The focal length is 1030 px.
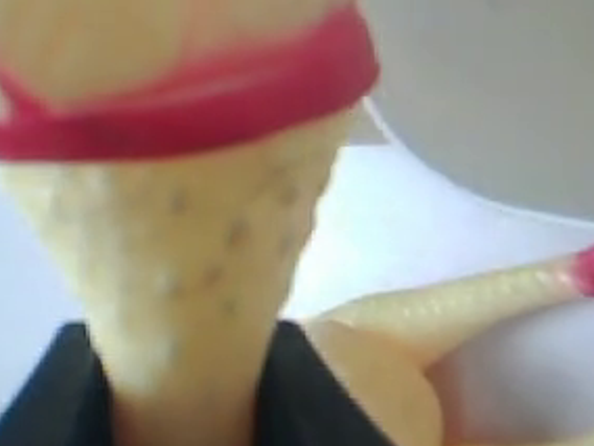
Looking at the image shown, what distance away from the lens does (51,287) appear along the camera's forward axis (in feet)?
1.85

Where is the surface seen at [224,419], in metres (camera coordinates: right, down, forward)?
(-0.007, 0.018, 0.097)

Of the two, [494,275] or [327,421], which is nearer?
[327,421]

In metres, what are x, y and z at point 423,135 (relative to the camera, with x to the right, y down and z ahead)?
(0.026, -0.019, 0.221)

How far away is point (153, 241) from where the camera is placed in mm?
85

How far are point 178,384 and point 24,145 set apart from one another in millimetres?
27

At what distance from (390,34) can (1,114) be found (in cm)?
15.7

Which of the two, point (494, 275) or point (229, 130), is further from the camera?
point (494, 275)

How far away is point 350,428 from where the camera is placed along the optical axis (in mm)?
93

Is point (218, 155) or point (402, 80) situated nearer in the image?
point (218, 155)

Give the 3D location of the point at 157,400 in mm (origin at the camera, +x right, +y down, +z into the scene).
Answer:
(-13, 16, 94)

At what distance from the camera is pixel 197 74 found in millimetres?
80

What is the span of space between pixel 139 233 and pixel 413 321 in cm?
28.2

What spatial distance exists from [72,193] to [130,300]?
0.038ft

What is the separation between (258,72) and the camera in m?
0.08

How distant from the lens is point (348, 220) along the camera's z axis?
16.41 inches

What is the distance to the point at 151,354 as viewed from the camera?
0.302 feet

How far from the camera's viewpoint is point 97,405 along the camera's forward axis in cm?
9.7

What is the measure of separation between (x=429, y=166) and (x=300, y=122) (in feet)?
0.43

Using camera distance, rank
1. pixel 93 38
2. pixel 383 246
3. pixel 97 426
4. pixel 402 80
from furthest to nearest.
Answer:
pixel 383 246 → pixel 402 80 → pixel 97 426 → pixel 93 38

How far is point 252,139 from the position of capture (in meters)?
0.08

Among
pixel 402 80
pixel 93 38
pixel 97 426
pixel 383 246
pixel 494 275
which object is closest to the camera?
pixel 93 38
